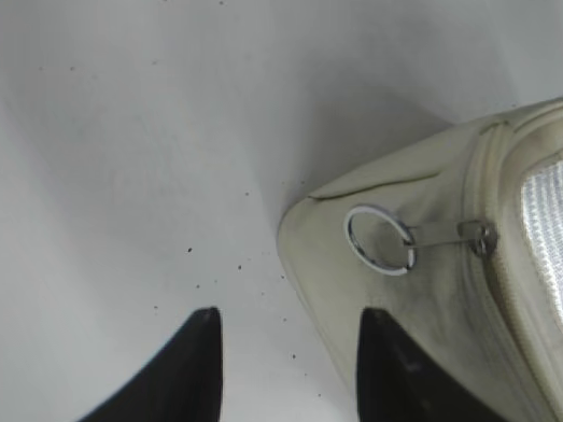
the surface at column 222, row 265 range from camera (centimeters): 28.5
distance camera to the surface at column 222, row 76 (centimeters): 29.5
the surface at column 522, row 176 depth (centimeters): 17.9
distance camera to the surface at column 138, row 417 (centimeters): 7.6
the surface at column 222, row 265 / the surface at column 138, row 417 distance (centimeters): 20.9
